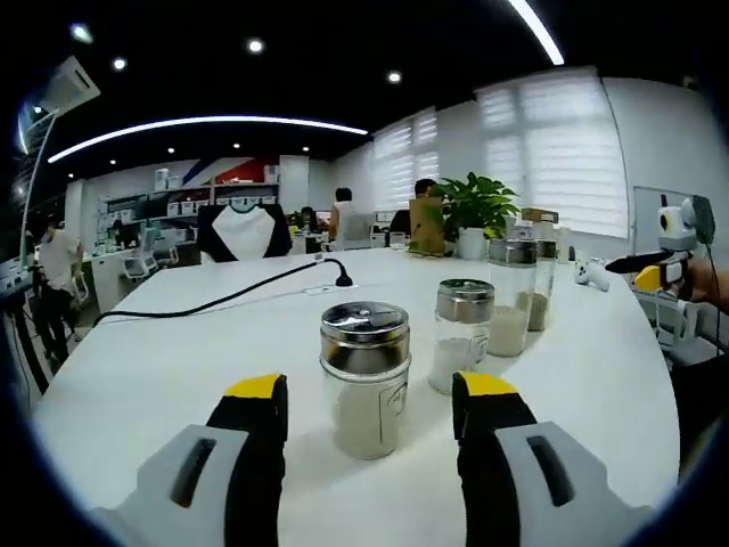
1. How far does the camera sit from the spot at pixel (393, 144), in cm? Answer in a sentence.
That's 362.7 cm.
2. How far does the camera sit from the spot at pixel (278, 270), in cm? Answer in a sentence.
That's 68.4 cm.
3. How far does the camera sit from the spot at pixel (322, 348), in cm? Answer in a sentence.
That's 10.7 cm.
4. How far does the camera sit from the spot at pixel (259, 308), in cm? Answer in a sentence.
That's 36.2 cm.
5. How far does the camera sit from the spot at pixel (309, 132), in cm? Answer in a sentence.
That's 424.0 cm.
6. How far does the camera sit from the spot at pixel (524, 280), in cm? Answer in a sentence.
That's 19.6 cm.
